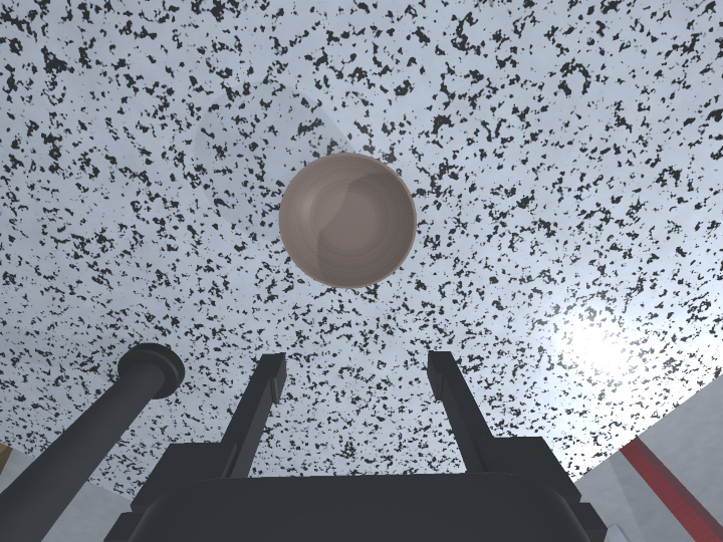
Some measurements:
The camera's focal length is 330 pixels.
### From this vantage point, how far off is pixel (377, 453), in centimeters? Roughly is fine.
56cm.

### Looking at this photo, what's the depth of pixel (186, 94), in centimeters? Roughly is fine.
37cm.

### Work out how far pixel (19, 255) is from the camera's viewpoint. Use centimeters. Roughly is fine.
44cm.

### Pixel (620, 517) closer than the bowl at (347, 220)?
Nope.

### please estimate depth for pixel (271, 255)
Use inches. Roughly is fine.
17in.

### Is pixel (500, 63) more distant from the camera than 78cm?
Nope.

